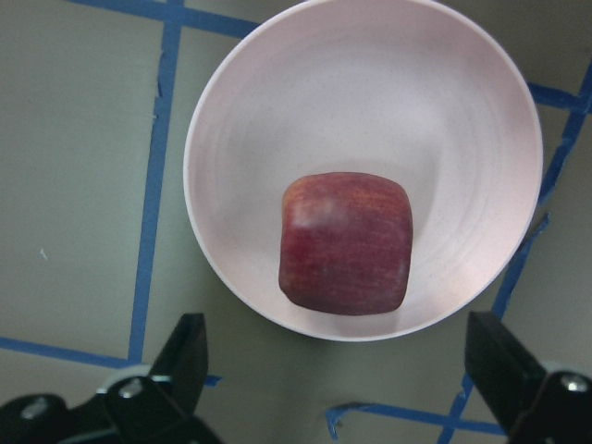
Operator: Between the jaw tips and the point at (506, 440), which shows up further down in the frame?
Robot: The point at (506, 440)
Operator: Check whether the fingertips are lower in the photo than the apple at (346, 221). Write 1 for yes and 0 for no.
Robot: 1
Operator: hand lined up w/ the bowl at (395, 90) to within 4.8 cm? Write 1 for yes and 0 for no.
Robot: 0
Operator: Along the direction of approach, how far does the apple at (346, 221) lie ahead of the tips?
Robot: 4.5 cm
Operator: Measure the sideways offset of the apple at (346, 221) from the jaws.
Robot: Right: 0.7 cm
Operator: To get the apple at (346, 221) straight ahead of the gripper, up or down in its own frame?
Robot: Up
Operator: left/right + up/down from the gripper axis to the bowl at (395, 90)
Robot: Right: 3.8 cm and up: 9.2 cm
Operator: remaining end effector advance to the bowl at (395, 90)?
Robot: 10.7 cm
